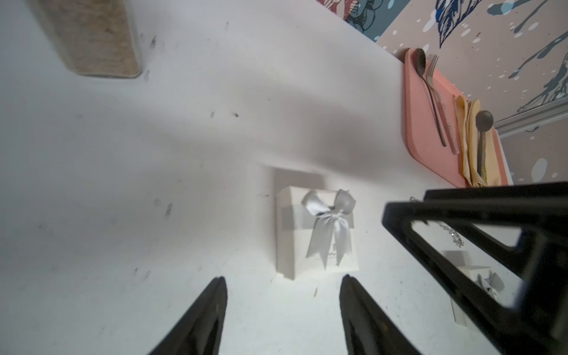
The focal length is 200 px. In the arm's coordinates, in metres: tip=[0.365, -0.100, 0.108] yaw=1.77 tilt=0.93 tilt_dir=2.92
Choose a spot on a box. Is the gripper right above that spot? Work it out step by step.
Box: at (294, 219)
Going straight down, the gripper lands at: (231, 270)
Error right in the image ≈ 0.042 m
Error up in the image ≈ 0.038 m
Image right, in the arm's axes = (cos(yaw), sin(yaw)) = (cos(1.77), sin(1.77)) = (-0.198, 0.980)
Image up, in the arm's axes = (-sin(yaw), cos(yaw)) = (-0.980, -0.198)
Move = error right × image right + error up × image up = 0.042 × (-0.198, 0.980) + 0.038 × (-0.980, -0.198) = (-0.046, 0.034) m
Target = tip + move = (0.365, -0.100) + (-0.046, 0.034) = (0.319, -0.066) m
Length of the move = √((-0.046)² + 0.034²) = 0.057 m
Lined up (within 0.02 m)? 0.057 ≥ 0.02, so no
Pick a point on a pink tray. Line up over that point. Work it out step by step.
Pink tray: at (427, 149)
Going straight down, the gripper lands at: (231, 270)
Error right in the image ≈ 0.355 m
Error up in the image ≈ 0.182 m
Image right, in the arm's axes = (cos(yaw), sin(yaw)) = (cos(1.77), sin(1.77)) = (-0.198, 0.980)
Image up, in the arm's axes = (-sin(yaw), cos(yaw)) = (-0.980, -0.198)
Move = error right × image right + error up × image up = 0.355 × (-0.198, 0.980) + 0.182 × (-0.980, -0.198) = (-0.249, 0.312) m
Target = tip + move = (0.365, -0.100) + (-0.249, 0.312) = (0.116, 0.212) m
Length of the move = √((-0.249)² + 0.312²) = 0.399 m
Lined up before the move (within 0.02 m)? 0.399 ≥ 0.02, so no
